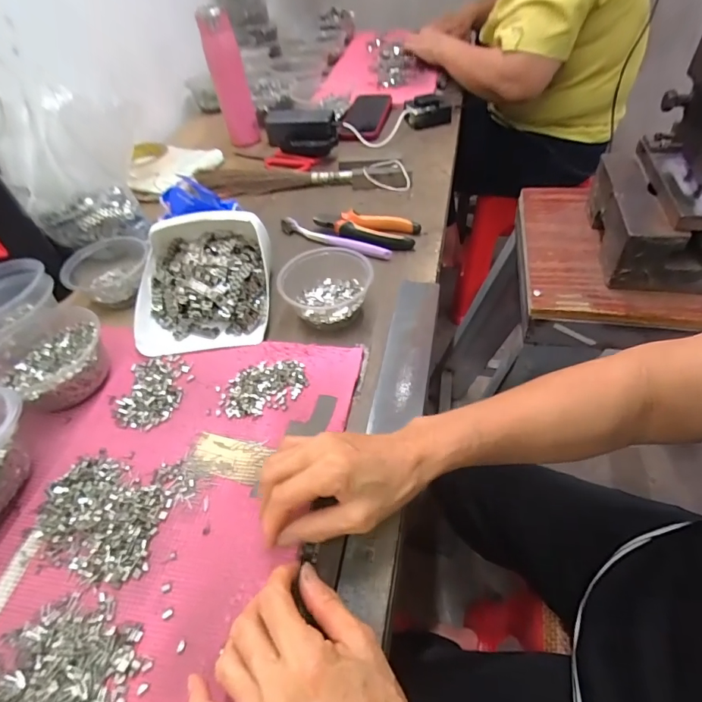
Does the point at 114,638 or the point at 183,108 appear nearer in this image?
the point at 114,638

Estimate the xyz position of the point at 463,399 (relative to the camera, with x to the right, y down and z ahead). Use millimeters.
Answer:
(316, 137, 1225)

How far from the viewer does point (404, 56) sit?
106.9cm

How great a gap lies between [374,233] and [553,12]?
23.92 inches

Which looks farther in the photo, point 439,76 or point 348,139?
point 439,76

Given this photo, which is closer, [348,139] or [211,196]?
[211,196]

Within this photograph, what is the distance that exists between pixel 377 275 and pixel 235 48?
20.55 inches

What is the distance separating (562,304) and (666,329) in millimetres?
120

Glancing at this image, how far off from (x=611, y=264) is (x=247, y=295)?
0.444 metres

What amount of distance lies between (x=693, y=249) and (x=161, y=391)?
0.609 meters

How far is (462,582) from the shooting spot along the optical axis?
96.6 cm

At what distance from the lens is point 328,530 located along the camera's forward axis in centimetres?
29.8

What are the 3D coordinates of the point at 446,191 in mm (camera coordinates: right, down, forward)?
(151, -253, 692)

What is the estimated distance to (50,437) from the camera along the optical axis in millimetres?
427

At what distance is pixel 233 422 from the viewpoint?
1.379 feet

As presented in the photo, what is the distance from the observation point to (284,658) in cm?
24.1

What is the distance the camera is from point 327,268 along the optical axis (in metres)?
0.534

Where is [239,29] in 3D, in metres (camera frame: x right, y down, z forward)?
(-0.290, -0.838, 1.141)

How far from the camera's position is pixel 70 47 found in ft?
2.838

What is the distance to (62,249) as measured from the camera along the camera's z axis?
61.9 cm

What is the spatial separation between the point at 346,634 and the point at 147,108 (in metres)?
1.108

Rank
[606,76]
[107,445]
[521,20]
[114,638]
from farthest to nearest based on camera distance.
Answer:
1. [606,76]
2. [521,20]
3. [107,445]
4. [114,638]

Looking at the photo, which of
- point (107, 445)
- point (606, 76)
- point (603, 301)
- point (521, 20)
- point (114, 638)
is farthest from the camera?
point (606, 76)
